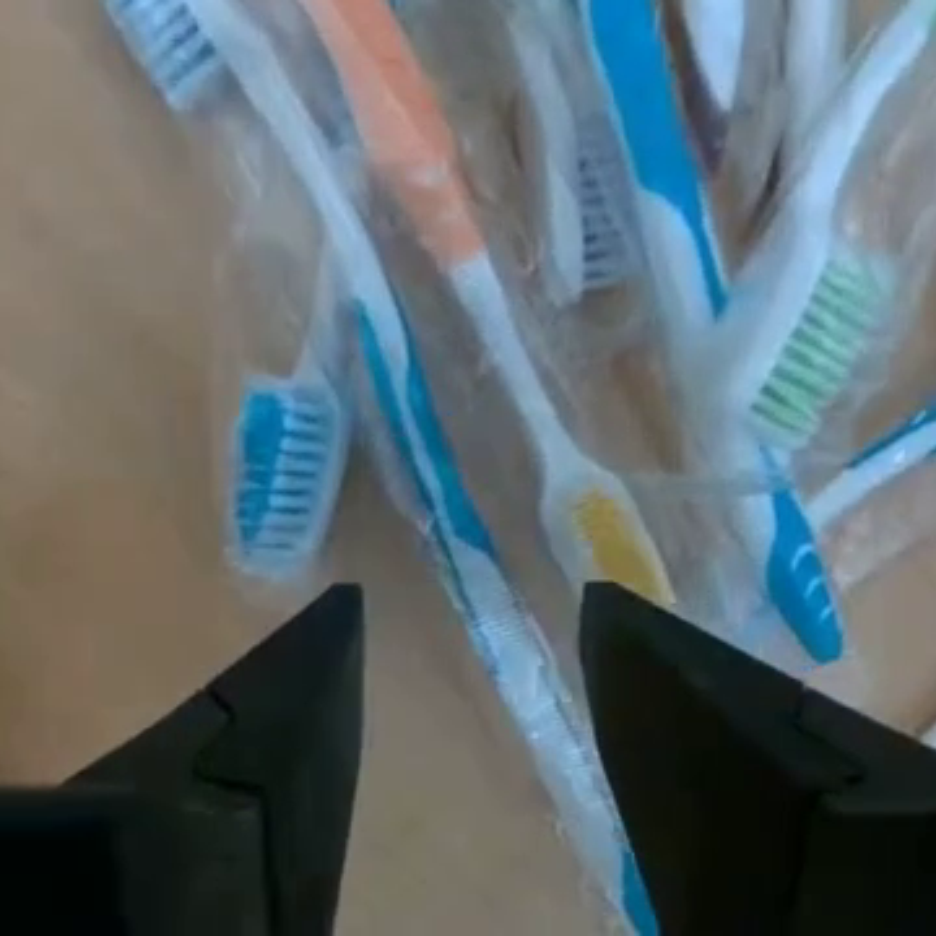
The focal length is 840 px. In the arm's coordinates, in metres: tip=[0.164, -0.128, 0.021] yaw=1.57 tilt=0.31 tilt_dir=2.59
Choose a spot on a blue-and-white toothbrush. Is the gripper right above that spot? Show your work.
Blue-and-white toothbrush: at (448, 508)
Going straight down, the gripper lands at: (442, 586)
Gap right in the picture ~ 0.000 m
Gap up in the picture ~ 0.012 m
Picture right, in the arm's axes = (cos(yaw), sin(yaw)) = (cos(1.57), sin(1.57)) = (0.001, 1.000)
Picture up, in the arm's axes = (-sin(yaw), cos(yaw)) = (-1.000, 0.001)
Move = gap right * picture right + gap up * picture up = 0.000 * (0.001, 1.000) + 0.012 * (-1.000, 0.001) = (-0.012, 0.000) m
Target = tip + move = (0.164, -0.128) + (-0.012, 0.000) = (0.152, -0.128) m
Distance to move = sqrt((-0.012)**2 + 0.000**2) = 0.012 m
Lined up (within 0.02 m)? 0.012 < 0.02, so yes
